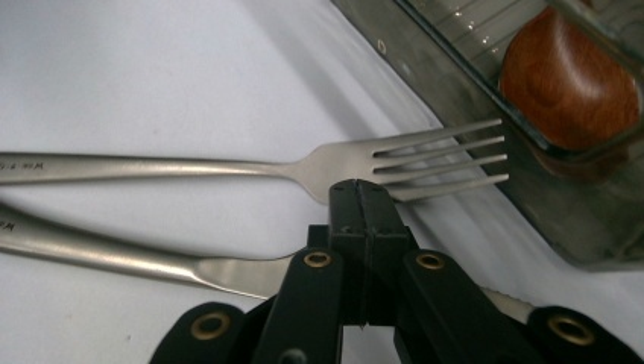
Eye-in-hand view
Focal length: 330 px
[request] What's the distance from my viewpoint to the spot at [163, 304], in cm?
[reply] 10.7 cm from the camera.
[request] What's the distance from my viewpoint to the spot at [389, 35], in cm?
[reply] 11.4 cm from the camera.
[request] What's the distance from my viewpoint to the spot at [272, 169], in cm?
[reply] 11.7 cm from the camera.
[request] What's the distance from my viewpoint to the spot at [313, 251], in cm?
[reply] 7.3 cm from the camera.
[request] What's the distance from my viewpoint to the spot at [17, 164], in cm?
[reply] 12.4 cm from the camera.
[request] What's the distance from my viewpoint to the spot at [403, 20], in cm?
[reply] 10.2 cm from the camera.
